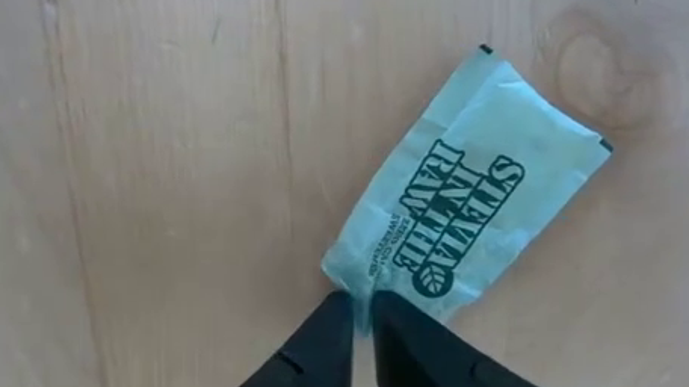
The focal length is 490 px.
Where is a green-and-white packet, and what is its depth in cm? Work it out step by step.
Pixel: (496, 159)
Edges: (358, 303), (544, 100)
Size in the image = √((544 - 358)² + (303 - 100)²) = 275 px
Actual size ≈ 5.1 cm
Distance from the camera = focal length · actual size / size in the image = 490 · 5.1 / 275 = 9.1 cm
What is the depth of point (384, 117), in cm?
8.9
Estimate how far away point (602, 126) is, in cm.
8.9
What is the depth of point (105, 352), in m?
0.10
